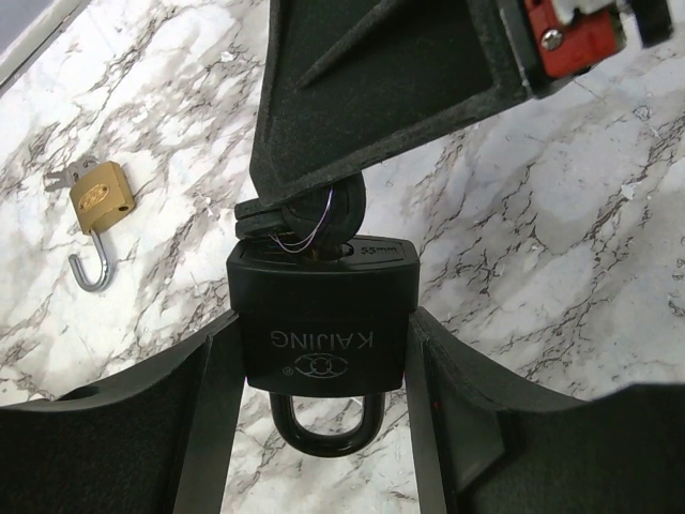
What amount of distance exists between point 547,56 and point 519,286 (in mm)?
200

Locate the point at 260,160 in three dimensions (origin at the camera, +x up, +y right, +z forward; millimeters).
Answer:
(28, -24, 115)

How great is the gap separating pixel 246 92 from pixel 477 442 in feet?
0.973

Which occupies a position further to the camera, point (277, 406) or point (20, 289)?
point (20, 289)

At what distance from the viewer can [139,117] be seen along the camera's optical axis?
13.05 inches

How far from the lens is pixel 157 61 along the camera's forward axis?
1.090 ft

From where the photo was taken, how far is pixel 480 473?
0.212ft

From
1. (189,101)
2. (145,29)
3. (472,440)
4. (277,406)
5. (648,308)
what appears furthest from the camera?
(145,29)

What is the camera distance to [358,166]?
0.315ft

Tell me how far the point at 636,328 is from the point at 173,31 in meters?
0.379

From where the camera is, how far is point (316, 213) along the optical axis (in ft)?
0.389

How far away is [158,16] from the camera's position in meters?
0.337

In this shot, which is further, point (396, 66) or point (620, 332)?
point (620, 332)

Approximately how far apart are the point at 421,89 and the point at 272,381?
9.5cm

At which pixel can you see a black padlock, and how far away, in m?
(320, 317), 0.121 m

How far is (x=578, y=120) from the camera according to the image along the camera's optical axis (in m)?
0.234

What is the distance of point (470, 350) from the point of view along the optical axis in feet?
0.329

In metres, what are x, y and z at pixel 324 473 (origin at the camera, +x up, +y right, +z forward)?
(-0.130, -0.013, 0.257)
